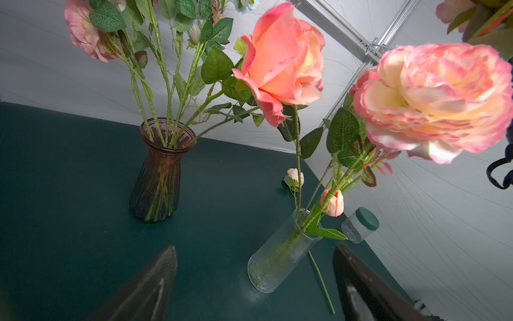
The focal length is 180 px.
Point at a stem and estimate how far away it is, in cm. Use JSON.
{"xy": [326, 294], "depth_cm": 47.8}
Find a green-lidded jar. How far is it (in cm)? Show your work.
Position in the image: (360, 224)
Edges: (347, 237), (372, 213)
Size in pixels = √((372 - 347)² + (237 - 213)²) = 35 px
Actual size ≈ 12.6 cm
Distance from the camera = focal length · actual size / size in pixels = 180 · 12.6 / 35 = 64.8 cm
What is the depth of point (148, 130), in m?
0.330
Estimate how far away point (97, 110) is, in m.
0.565
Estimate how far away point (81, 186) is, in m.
0.406
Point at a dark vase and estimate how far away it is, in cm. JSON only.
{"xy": [155, 193], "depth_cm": 38.0}
